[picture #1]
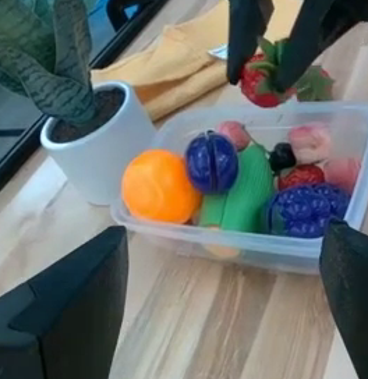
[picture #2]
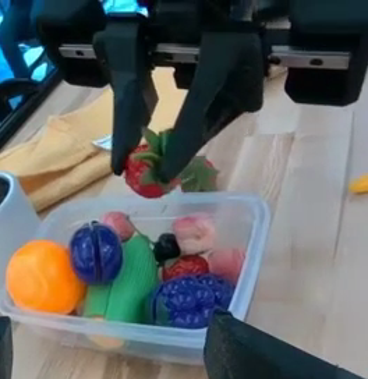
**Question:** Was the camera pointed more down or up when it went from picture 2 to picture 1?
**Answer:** down

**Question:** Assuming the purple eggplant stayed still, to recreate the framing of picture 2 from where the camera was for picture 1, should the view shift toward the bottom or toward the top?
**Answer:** toward the top

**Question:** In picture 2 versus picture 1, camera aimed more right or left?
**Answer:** right

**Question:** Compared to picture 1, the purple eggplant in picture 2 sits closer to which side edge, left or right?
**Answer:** left

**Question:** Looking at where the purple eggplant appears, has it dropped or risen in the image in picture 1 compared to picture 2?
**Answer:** risen

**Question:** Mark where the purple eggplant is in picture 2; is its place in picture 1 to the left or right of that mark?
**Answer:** right

